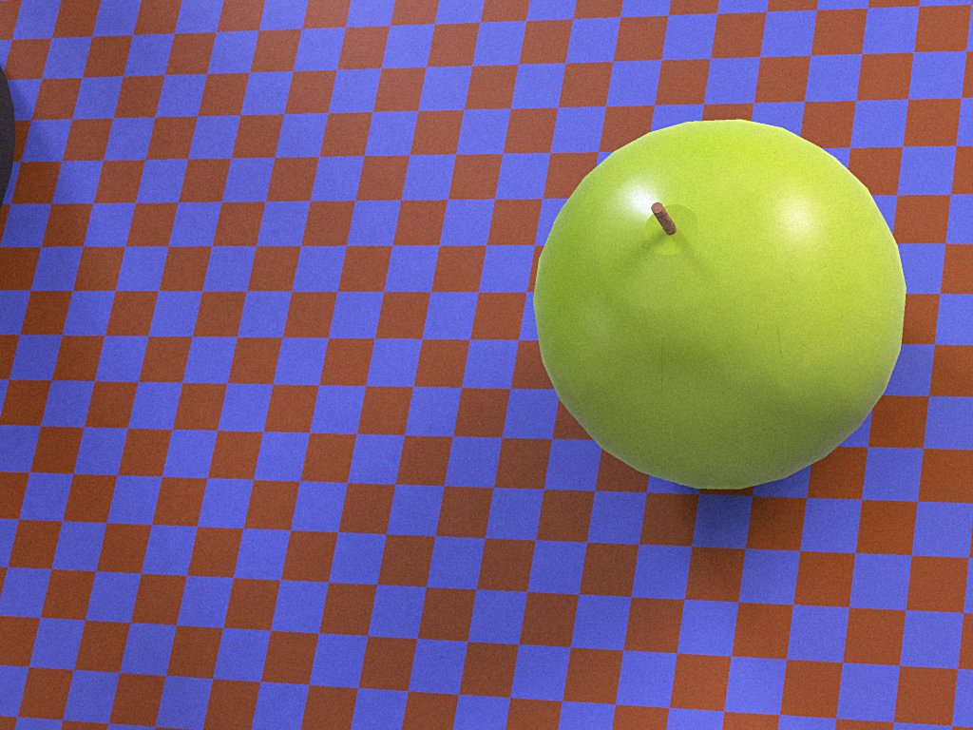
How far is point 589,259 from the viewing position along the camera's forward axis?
0.565 m

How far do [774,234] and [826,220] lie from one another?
1.3 centimetres

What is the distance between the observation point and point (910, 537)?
1.942 feet

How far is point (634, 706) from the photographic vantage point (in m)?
0.598

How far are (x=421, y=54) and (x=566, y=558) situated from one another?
14.6cm

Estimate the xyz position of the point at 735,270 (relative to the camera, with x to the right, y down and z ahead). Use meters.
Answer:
(0.051, -0.019, 0.551)

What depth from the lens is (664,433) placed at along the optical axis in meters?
0.563

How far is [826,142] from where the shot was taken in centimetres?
63.9

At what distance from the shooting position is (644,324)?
0.555 metres

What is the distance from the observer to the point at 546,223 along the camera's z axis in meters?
0.656

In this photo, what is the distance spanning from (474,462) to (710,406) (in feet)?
0.314

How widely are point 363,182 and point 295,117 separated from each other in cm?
3.0

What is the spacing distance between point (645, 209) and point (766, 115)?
0.315 feet

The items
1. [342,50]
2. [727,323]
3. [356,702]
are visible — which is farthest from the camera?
[342,50]

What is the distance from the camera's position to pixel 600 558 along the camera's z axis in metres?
0.616

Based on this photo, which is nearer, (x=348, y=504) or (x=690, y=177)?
(x=690, y=177)

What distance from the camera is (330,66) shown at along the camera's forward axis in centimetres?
69.8

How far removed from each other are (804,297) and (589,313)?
0.045m

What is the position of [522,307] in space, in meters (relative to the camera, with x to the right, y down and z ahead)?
(0.009, -0.014, 0.649)

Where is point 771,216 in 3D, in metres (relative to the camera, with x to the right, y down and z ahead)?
(0.058, -0.031, 0.555)

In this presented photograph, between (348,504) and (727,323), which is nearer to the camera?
(727,323)

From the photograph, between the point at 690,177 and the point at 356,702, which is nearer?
the point at 690,177

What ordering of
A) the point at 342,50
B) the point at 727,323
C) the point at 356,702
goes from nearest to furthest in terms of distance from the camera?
the point at 727,323
the point at 356,702
the point at 342,50
